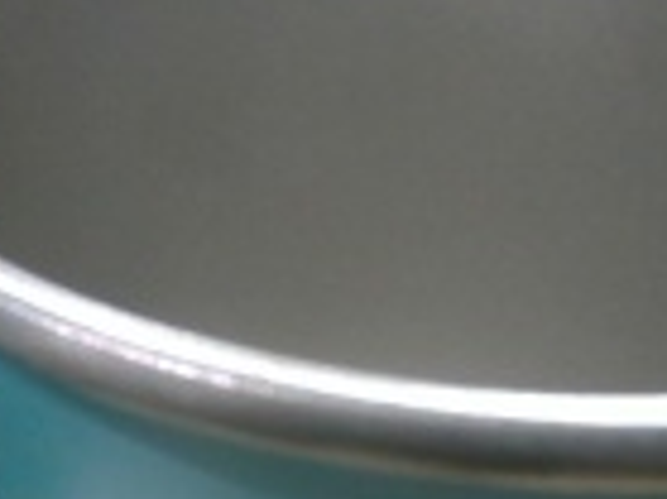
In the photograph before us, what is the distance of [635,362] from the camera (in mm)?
114

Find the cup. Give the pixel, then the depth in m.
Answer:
[515,184], 0.116 m

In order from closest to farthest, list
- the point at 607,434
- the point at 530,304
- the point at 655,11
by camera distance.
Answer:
the point at 607,434, the point at 655,11, the point at 530,304

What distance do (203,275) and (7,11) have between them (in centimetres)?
3.8

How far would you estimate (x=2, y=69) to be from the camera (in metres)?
0.08

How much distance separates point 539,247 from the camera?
0.12 metres

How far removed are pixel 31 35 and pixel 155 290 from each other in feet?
0.10

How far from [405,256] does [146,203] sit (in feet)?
0.12

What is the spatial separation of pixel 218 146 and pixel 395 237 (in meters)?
0.03

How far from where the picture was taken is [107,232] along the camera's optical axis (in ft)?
0.32

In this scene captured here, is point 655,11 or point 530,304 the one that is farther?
point 530,304

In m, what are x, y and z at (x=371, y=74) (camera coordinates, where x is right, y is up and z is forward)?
(0.004, 0.019, 0.110)

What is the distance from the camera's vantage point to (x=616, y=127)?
10.5 cm

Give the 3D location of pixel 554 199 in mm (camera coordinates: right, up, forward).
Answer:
(24, 6, 114)

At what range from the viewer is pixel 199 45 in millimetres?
99

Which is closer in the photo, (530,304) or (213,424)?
(213,424)

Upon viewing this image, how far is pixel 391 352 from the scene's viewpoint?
12.8 cm

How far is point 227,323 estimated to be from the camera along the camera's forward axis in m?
0.12
